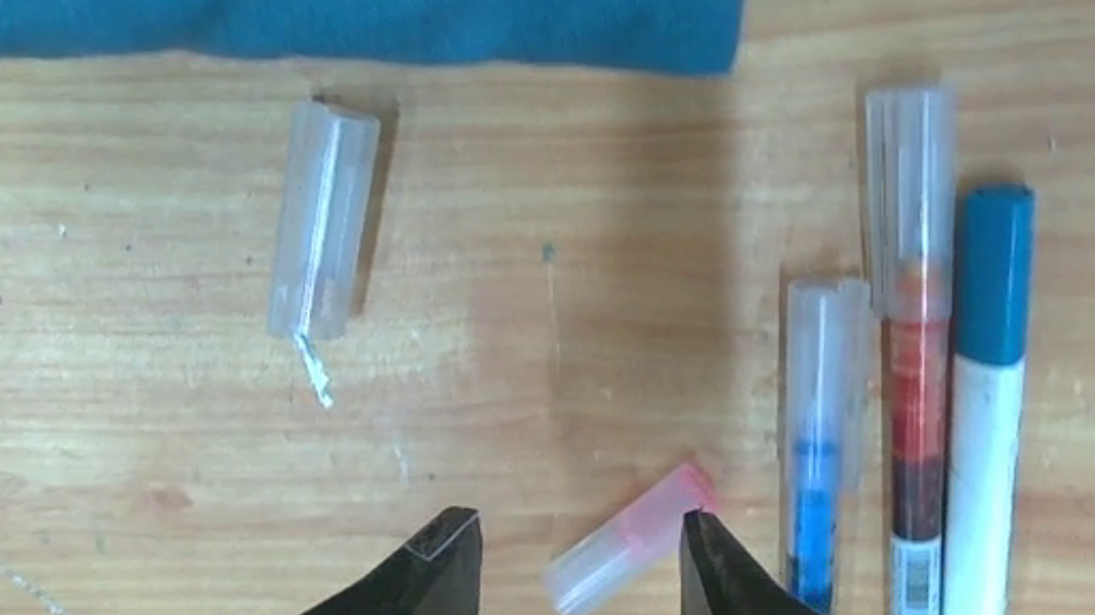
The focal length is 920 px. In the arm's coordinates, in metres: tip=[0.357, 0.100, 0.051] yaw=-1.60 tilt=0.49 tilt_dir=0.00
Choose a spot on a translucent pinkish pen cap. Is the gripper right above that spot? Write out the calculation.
Translucent pinkish pen cap: at (635, 539)
Spot straight below the gripper: (590, 443)
Error right in the picture ~ 0.009 m
Error up in the picture ~ -0.022 m
Picture right, in the arm's axes = (cos(yaw), sin(yaw)) = (cos(-1.60), sin(-1.60)) = (-0.029, -1.000)
Picture up, in the arm's axes = (-sin(yaw), cos(yaw)) = (1.000, -0.029)
Move = error right * picture right + error up * picture up = 0.009 * (-0.029, -1.000) + (-0.022) * (1.000, -0.029) = (-0.022, -0.008) m
New position = tip + move = (0.357, 0.100) + (-0.022, -0.008) = (0.335, 0.092) m
Length of the move = sqrt((-0.022)**2 + (-0.008)**2) = 0.023 m
Lined up (within 0.02 m)? 0.023 >= 0.02, so no
